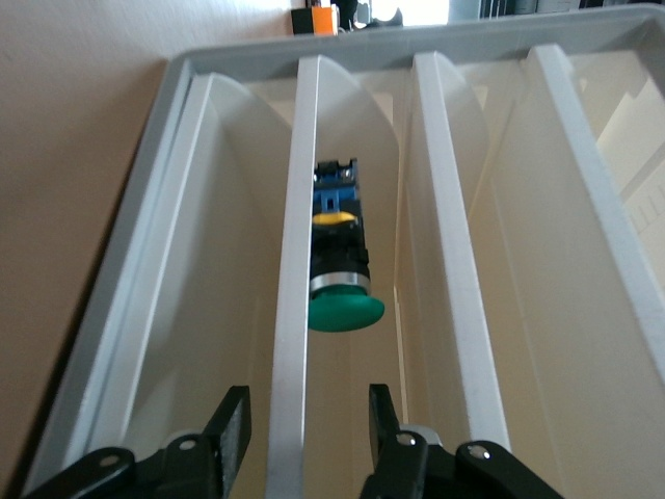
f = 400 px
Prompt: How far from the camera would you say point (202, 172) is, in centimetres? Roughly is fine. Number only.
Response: 23

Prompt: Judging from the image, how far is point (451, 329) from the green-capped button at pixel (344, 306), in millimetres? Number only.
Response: 45

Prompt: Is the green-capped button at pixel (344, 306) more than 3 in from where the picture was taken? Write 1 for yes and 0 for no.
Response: 1

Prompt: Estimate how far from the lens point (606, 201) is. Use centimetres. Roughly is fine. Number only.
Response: 17

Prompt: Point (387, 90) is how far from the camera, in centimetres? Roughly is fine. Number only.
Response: 25

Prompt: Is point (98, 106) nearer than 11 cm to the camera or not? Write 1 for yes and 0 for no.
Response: 0

